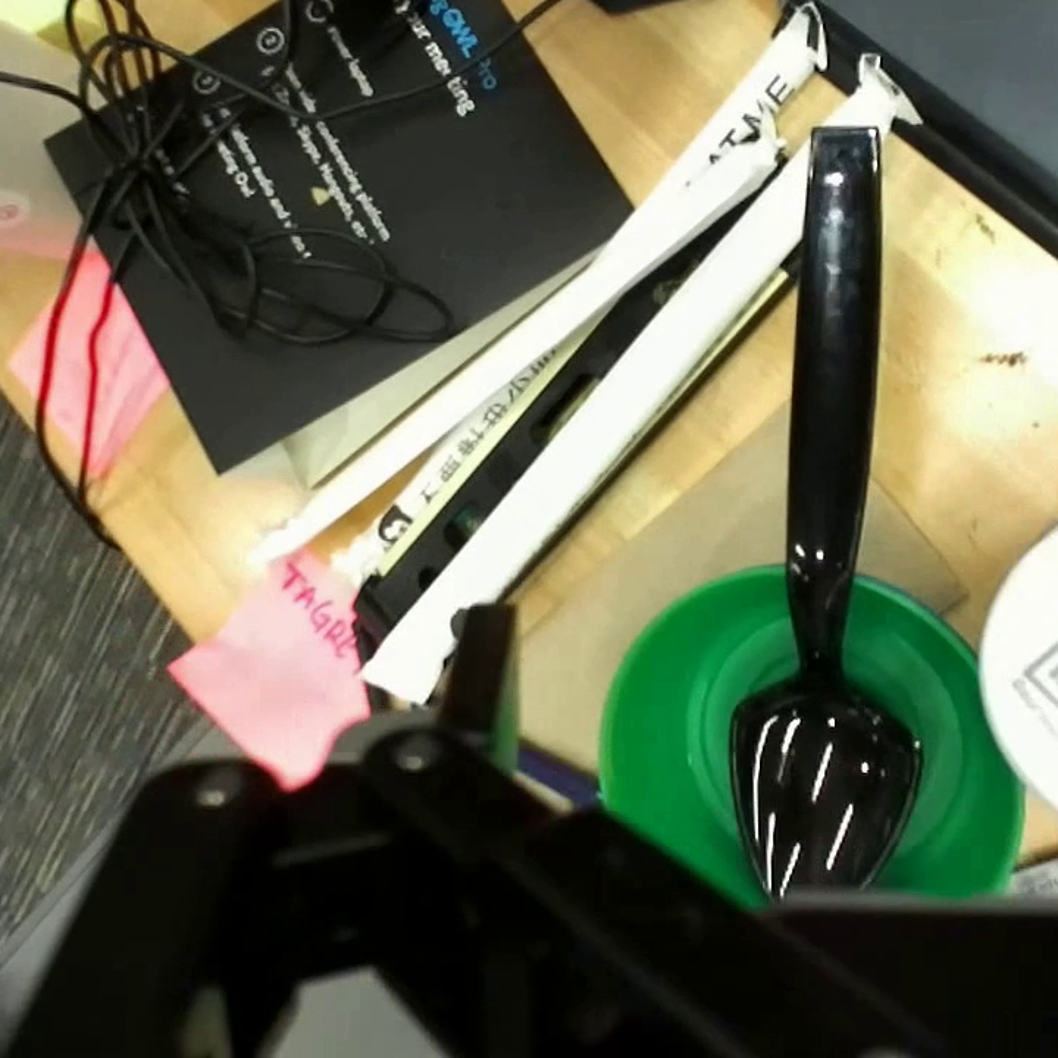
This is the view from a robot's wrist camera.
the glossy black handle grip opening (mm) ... 20
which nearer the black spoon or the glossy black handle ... glossy black handle
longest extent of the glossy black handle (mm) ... 145
